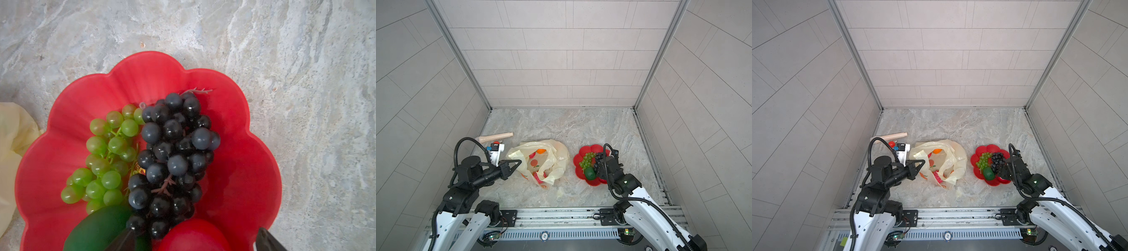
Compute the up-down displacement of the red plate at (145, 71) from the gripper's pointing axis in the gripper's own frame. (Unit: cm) Jog 7.9 cm up.
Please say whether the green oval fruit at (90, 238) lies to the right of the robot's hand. No
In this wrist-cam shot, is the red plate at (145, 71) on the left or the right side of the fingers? Left for the red plate at (145, 71).
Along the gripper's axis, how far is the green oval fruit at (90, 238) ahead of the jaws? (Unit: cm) Estimated 1.3 cm.
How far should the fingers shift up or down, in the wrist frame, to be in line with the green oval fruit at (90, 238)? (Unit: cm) Jog 2.5 cm down.
